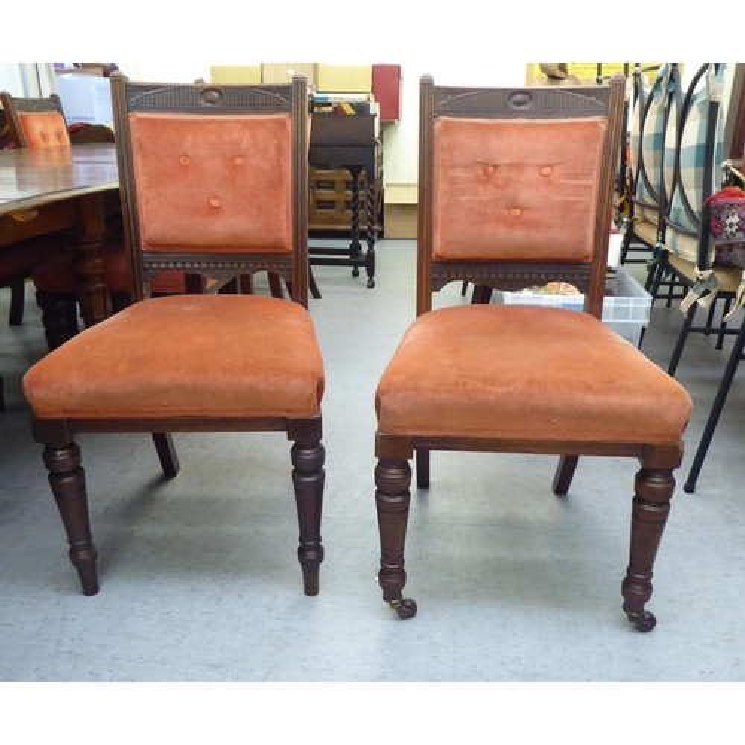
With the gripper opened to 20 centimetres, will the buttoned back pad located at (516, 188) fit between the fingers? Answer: no
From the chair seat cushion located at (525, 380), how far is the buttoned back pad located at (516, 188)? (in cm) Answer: 47
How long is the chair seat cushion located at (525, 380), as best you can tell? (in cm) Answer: 47
